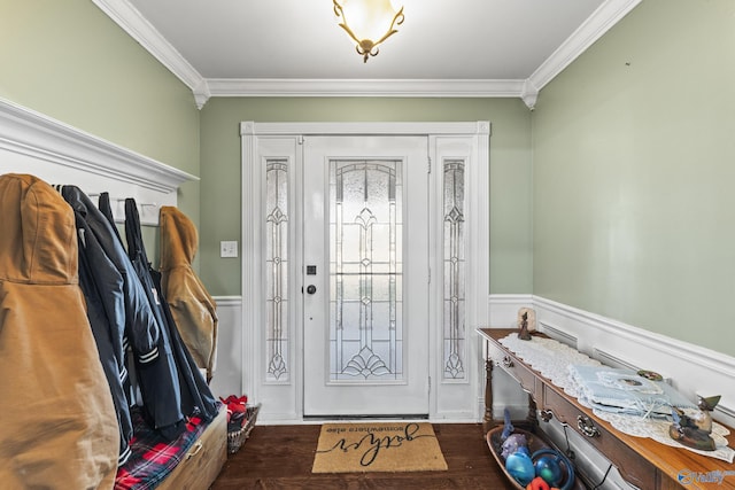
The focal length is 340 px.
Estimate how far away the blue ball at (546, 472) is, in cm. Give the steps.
Endpoints: (550, 454), (550, 486)
Physical size ≈ 15.8 cm
Size in the image = 486 - 454 = 32 px
Distance = focal length * physical size / size in the image = 340 * 15.8 / 32 = 167.9 cm
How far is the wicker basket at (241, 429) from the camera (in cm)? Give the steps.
Endpoints: (257, 404), (230, 453)
Physical size ≈ 34.8 cm
Size in the image = sqrt((257 - 230)^2 + (453 - 404)^2) = 56 px
Distance = focal length * physical size / size in the image = 340 * 34.8 / 56 = 211.3 cm
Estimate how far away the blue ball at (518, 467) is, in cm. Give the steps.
Endpoints: (508, 456), (533, 478)
Physical size ≈ 17.6 cm
Size in the image = sqrt((533 - 508)^2 + (478 - 456)^2) = 33 px
Distance = focal length * physical size / size in the image = 340 * 17.6 / 33 = 181.3 cm
